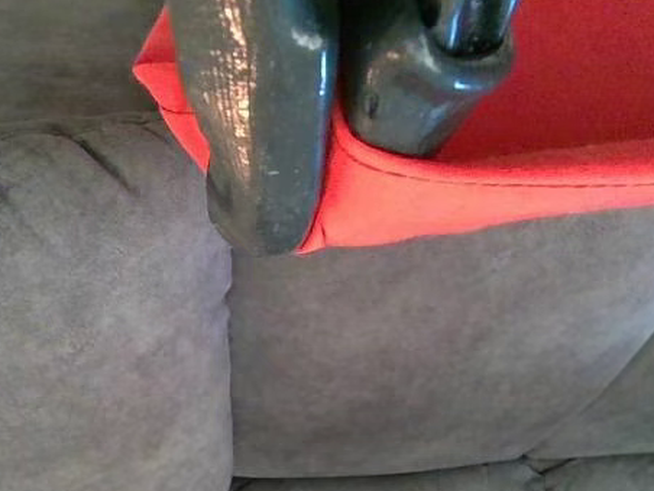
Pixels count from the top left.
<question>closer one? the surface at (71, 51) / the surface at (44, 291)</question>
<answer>The surface at (44, 291).</answer>
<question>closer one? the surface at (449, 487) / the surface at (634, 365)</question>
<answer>The surface at (634, 365).</answer>
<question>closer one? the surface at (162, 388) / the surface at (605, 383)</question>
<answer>The surface at (162, 388).</answer>
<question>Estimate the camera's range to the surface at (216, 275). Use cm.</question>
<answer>39.5 centimetres.</answer>
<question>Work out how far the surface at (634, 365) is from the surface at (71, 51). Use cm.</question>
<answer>67.9 centimetres.</answer>
